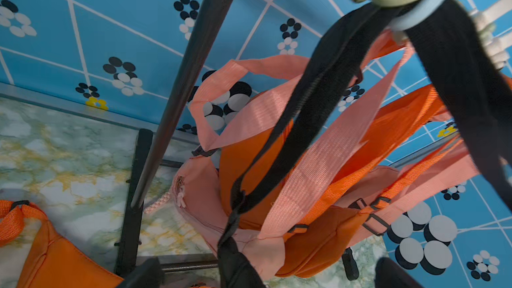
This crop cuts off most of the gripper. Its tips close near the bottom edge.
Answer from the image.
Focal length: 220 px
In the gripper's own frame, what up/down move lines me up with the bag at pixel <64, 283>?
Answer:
down 197 millimeters
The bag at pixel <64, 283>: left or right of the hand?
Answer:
left
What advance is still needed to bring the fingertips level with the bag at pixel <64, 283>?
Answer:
approximately 121 millimeters
